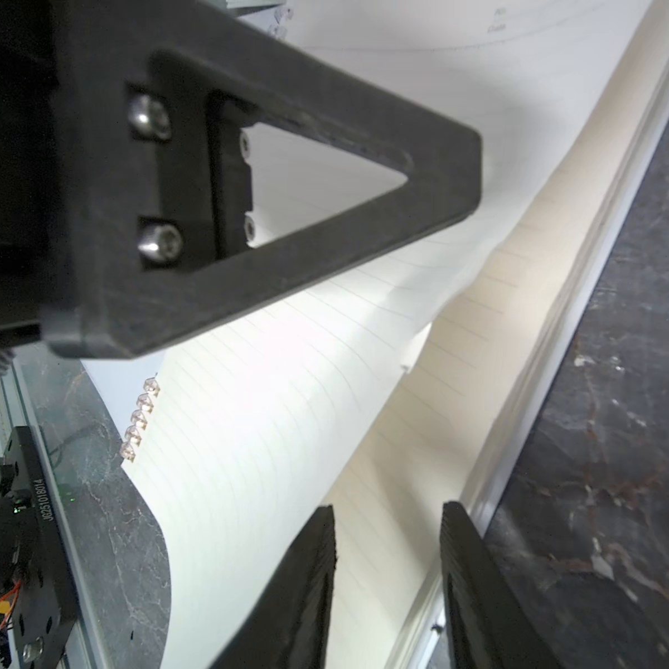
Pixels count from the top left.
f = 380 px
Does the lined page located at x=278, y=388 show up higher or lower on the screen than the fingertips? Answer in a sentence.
The lined page located at x=278, y=388 is higher in the photo.
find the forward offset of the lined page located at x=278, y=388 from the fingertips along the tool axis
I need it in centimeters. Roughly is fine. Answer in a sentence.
To be level with the lined page located at x=278, y=388, the gripper must still advance 6 cm.
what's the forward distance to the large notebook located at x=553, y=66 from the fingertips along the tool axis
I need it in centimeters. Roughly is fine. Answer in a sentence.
In the gripper's forward direction, the gap from the tips to the large notebook located at x=553, y=66 measures 7 cm.
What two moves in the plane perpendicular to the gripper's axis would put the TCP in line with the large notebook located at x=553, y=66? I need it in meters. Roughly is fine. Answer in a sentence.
To center the large notebook located at x=553, y=66 on the tool axis, the gripper moves 0.05 m right and 0.10 m up.
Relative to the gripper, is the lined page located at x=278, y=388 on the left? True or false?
True
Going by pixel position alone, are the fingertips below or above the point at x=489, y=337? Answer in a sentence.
The fingertips appear below the point at x=489, y=337 in the picture.
